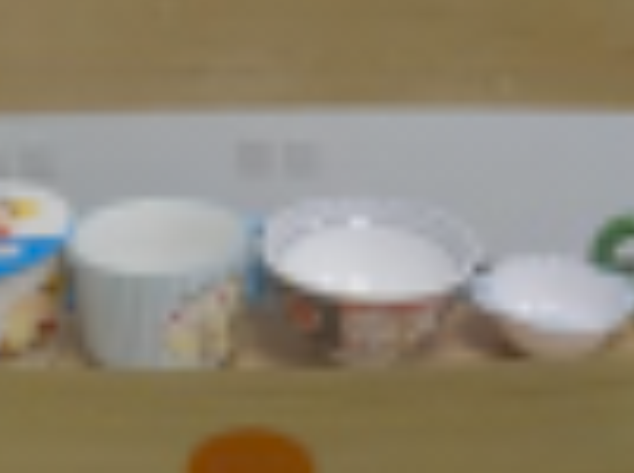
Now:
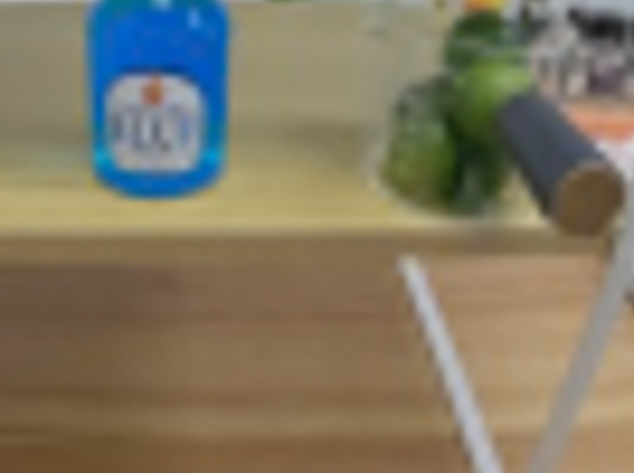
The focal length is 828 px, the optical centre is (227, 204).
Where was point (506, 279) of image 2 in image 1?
out of view
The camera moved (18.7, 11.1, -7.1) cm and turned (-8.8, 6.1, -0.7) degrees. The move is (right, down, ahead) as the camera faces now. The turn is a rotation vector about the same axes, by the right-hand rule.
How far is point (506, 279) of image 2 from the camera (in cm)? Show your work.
In image 1: out of view, so can't triangulate
Depth by eye ≈ 47.3 cm
